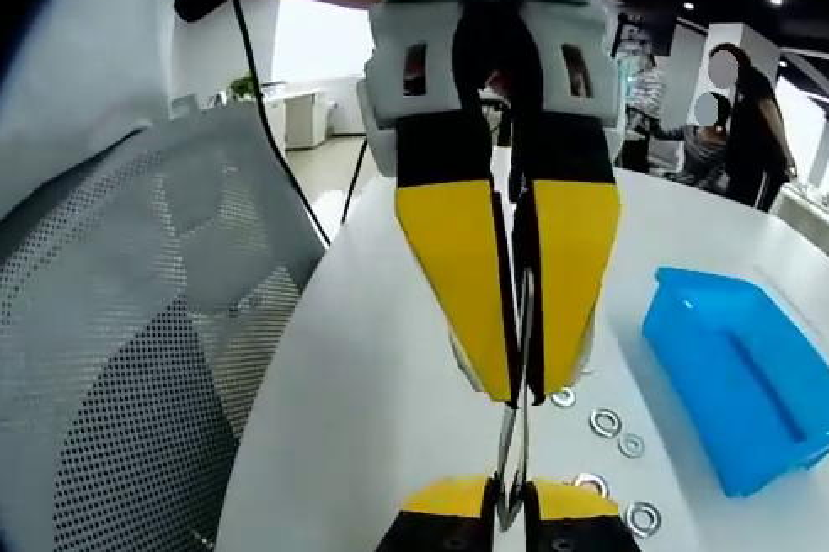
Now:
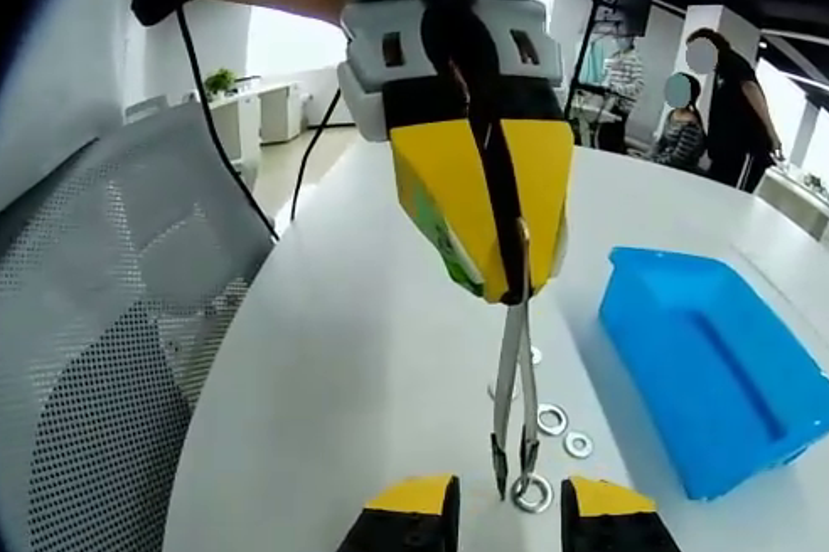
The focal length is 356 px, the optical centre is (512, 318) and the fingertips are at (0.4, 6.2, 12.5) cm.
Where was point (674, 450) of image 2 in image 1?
[713, 451]
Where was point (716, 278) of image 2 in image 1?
[747, 298]
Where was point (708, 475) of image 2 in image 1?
[742, 475]
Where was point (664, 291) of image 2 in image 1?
[702, 309]
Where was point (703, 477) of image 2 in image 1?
[738, 476]
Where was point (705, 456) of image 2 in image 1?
[739, 458]
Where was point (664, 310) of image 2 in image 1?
[701, 326]
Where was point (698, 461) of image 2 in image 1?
[733, 463]
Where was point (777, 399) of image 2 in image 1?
[800, 409]
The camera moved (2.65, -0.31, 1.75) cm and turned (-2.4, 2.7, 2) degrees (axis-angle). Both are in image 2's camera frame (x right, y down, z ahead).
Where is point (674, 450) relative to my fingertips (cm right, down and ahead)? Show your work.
Same point in image 1: (713, 451)
Lens distortion: too large to triangulate
Depth ≈ 16.6 cm
Right of the camera ≈ 8.6 cm
Down from the camera ≈ 7.0 cm
Offset = (right, down, depth) - fingertips = (8.6, 7.0, 16.6) - (0.4, 6.2, 12.5) = (8.2, 0.8, 4.1) cm
Would closing now pinch that exact spot? no
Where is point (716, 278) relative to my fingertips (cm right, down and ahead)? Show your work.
Same point in image 1: (747, 298)
Lens distortion: too large to triangulate
Depth ≈ 26.0 cm
Right of the camera ≈ 16.9 cm
Down from the camera ≈ -3.4 cm
Offset = (right, down, depth) - fingertips = (16.9, -3.4, 26.0) - (0.4, 6.2, 12.5) = (16.5, -9.6, 13.5) cm
Would closing now pinch that exact spot? no
